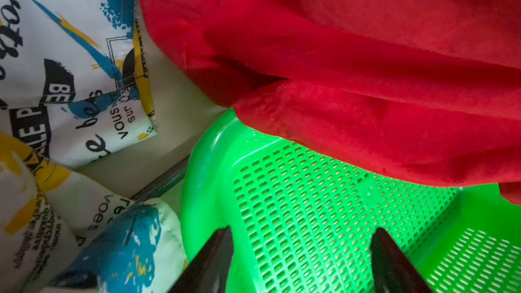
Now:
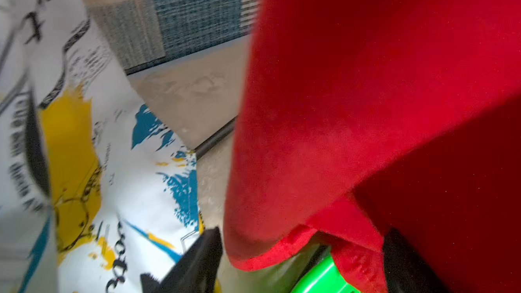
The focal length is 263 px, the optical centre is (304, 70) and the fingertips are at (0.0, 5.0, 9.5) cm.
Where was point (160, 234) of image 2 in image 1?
[77, 24]
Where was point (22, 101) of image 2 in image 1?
out of view
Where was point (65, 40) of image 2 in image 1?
out of view
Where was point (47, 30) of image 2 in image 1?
out of view
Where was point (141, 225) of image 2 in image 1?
[50, 5]
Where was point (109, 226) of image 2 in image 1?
out of view
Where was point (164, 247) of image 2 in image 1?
[83, 42]
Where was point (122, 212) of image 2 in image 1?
out of view
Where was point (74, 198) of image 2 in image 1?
out of view
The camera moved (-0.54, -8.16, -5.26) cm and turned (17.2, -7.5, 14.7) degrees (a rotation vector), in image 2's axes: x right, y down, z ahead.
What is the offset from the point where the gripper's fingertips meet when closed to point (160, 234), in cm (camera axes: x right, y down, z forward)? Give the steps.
Same point in image 1: (77, 24)
Lens distortion: small, but non-square pixels can throw off triangulation
Depth ≈ 25.3 cm
Right of the camera ≈ -13.8 cm
Down from the camera ≈ 14.8 cm
Offset = (right, down, depth) − fingertips = (-13.8, 14.8, 25.3) − (0.0, 5.0, 9.5) = (-13.8, 9.8, 15.8) cm
If I closed now, would that point be between the fingertips? no
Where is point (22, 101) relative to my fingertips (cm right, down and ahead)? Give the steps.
Same point in image 1: out of view, so can't triangulate
Depth ≈ 10.5 cm
Right of the camera = (x − centre x) × depth ÷ focal length = (22 − 304) × 10.5 ÷ 263 = -11.3 cm
Down from the camera = (y − centre y) × depth ÷ focal length = (101 − 70) × 10.5 ÷ 263 = 1.2 cm
Offset = (right, down, depth) − fingertips = (-11.3, 1.2, 10.5) − (0.0, 5.0, 9.5) = (-11.3, -3.8, 1.0) cm
If I closed now, would that point be between the fingertips? no
